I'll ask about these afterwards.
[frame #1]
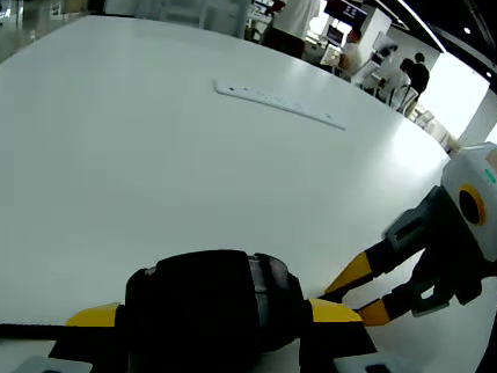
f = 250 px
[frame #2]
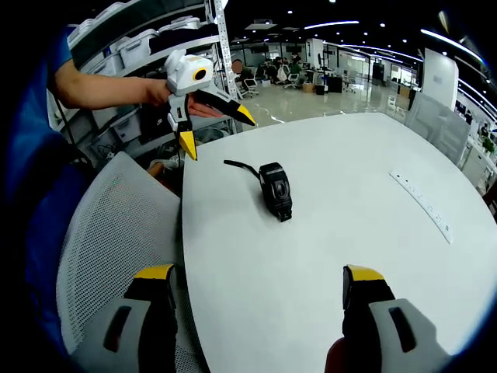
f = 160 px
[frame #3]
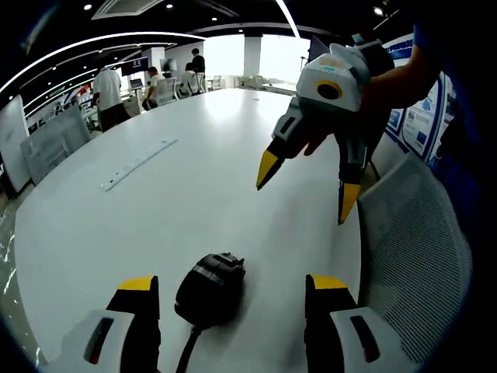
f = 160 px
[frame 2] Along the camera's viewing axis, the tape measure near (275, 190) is 12 inches out.
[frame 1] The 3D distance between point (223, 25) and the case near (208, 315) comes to 42 inches.
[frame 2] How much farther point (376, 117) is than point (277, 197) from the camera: 15 inches.
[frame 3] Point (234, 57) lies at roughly 155 inches from the camera.
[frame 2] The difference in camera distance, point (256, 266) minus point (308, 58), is -146 inches.
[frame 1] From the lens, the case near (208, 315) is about 3 inches away.
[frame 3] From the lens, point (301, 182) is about 15 inches away.
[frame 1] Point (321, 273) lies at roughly 8 inches from the camera.
